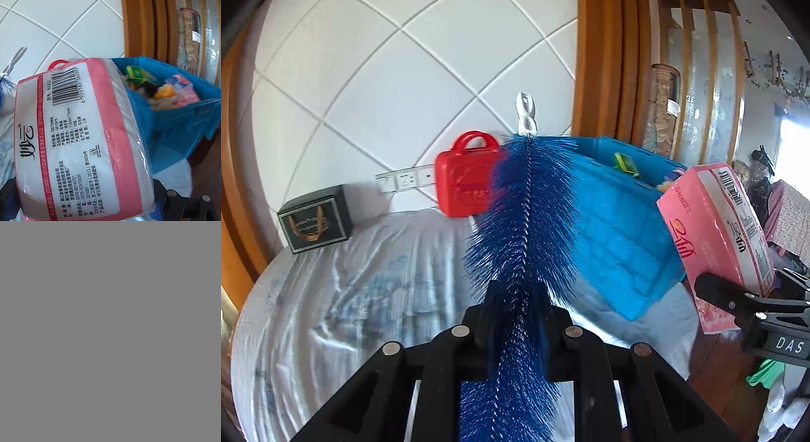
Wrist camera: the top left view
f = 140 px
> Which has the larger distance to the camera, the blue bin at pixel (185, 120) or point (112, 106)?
blue bin at pixel (185, 120)
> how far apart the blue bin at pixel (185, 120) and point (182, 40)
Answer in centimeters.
105.2
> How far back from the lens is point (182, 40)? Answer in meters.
0.946
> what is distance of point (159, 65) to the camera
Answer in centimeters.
61.7
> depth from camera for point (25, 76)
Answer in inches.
27.8
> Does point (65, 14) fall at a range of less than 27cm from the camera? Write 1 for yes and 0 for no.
0
